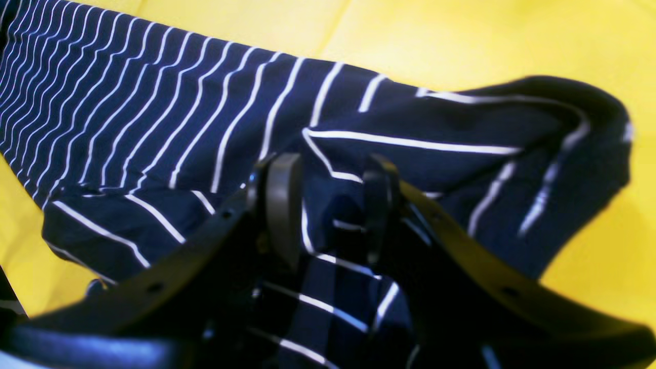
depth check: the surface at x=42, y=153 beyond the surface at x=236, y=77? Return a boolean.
true
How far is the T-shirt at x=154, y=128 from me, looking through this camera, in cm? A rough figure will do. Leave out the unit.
24
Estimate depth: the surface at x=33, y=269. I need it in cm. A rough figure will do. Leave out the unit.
26
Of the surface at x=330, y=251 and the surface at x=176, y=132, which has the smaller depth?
surface at x=330, y=251
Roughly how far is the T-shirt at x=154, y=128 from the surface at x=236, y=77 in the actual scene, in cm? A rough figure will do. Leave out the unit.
9
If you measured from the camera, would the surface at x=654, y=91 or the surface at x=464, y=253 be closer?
surface at x=464, y=253
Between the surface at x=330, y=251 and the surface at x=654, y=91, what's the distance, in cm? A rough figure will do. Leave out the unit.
18
